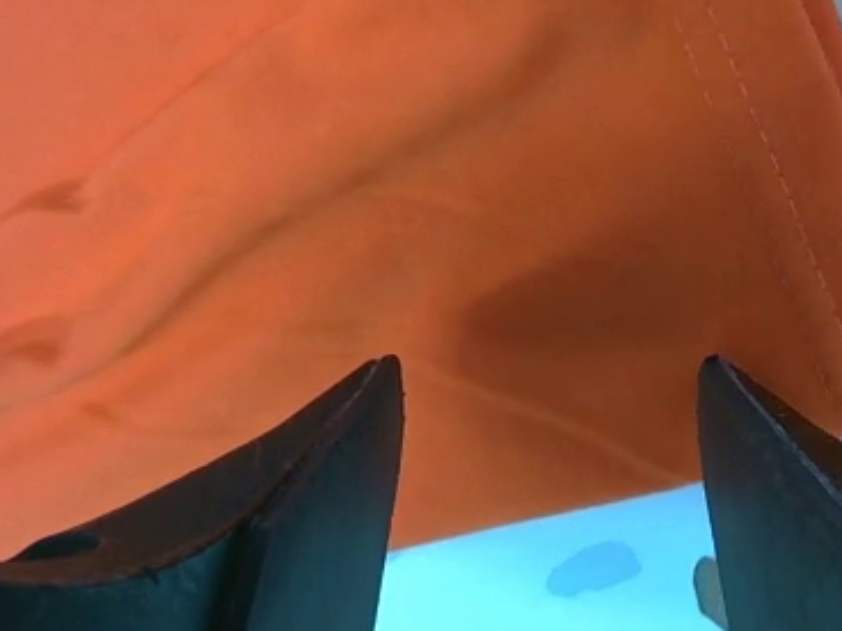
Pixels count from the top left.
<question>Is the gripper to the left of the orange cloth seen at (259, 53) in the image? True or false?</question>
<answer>false</answer>
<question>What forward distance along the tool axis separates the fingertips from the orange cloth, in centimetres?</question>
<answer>4.5 cm</answer>
